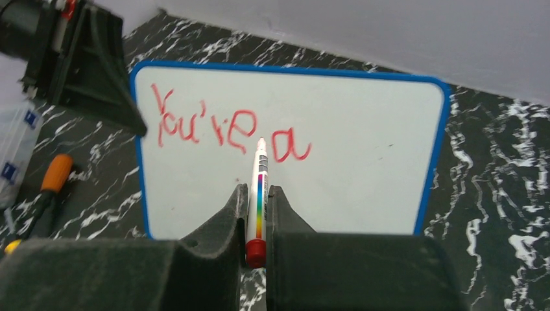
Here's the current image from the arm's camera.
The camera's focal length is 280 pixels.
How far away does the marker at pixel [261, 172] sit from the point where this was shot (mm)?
172 millimeters
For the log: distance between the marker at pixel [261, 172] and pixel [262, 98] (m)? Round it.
0.11 meters
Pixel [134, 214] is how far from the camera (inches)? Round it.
15 inches
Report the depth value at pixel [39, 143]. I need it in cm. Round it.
48 centimeters
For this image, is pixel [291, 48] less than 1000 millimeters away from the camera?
yes
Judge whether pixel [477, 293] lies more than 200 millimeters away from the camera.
yes
